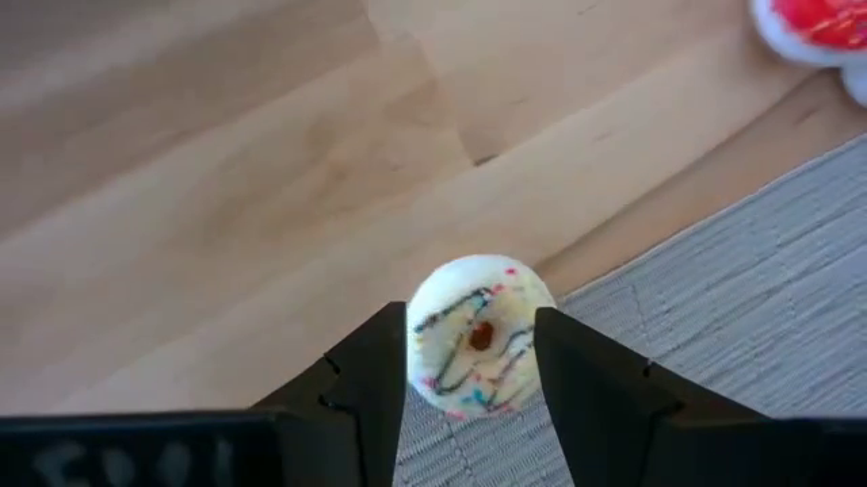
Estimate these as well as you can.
The Euclidean distance from the gripper fingertips to the cream sprinkled donut at pixel (477, 336) is 1.5 cm.
